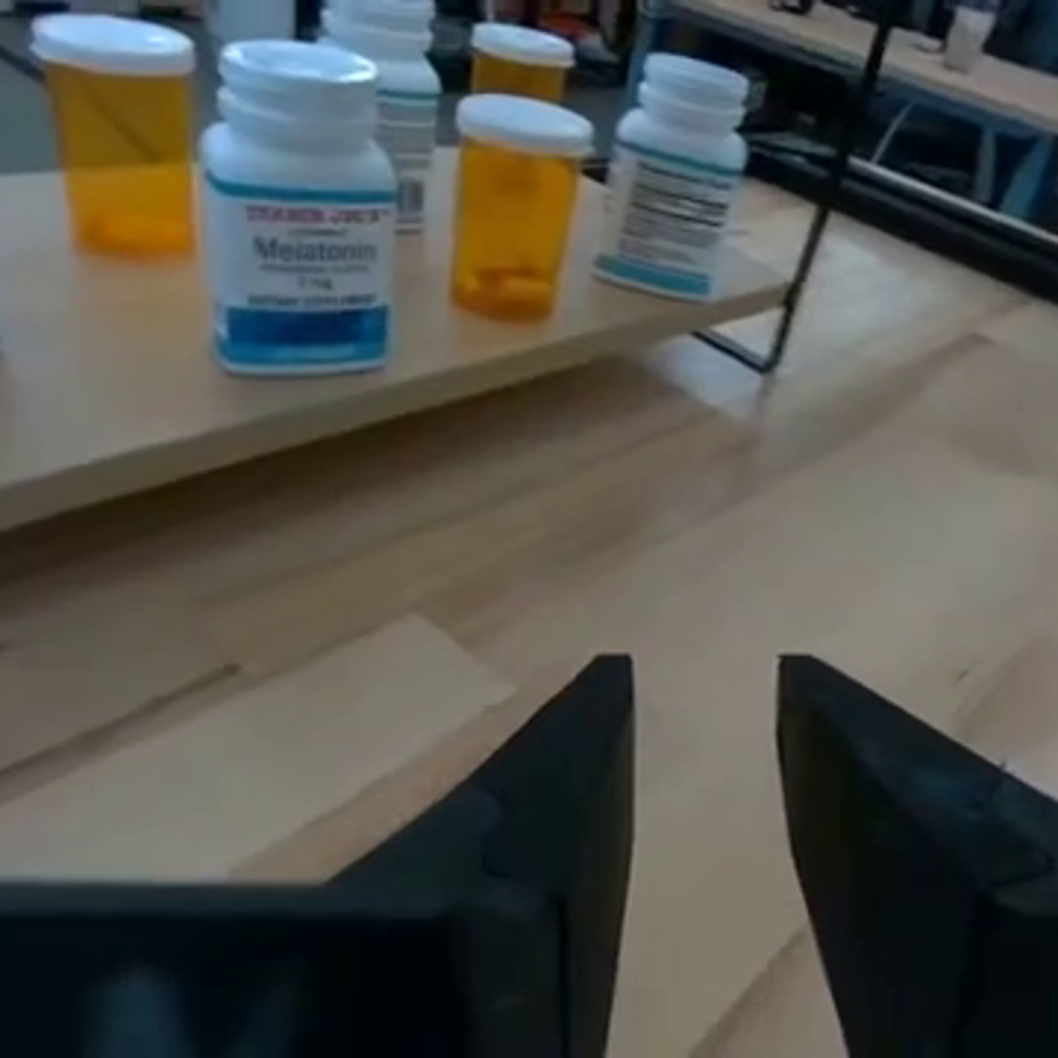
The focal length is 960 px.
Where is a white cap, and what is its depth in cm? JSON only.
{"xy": [89, 42], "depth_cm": 28.3}
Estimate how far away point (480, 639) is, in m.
0.280
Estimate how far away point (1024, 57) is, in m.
2.873
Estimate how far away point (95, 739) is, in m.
0.225
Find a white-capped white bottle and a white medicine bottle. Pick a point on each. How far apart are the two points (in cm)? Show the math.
White-capped white bottle: pixel (677, 160), depth ≈ 35.7 cm
White medicine bottle: pixel (301, 171), depth ≈ 24.8 cm
Offset in the image plane ≈ 11.4 cm
Depth offset = 35.7 - 24.8 = 10.9 cm
Distance = √(offset in the image plane² + depth offset²) = √(11.4² + 10.9²) = 15.8 cm
